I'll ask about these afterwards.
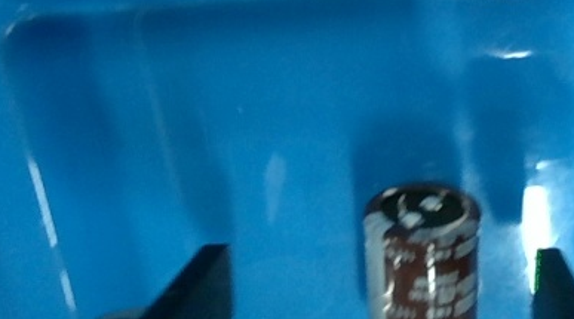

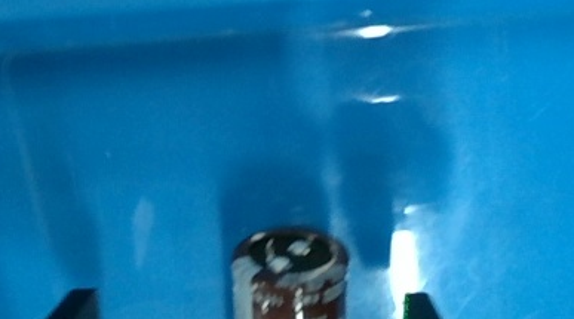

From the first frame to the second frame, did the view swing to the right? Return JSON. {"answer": "yes"}
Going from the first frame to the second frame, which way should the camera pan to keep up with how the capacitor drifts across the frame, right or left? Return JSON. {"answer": "left"}
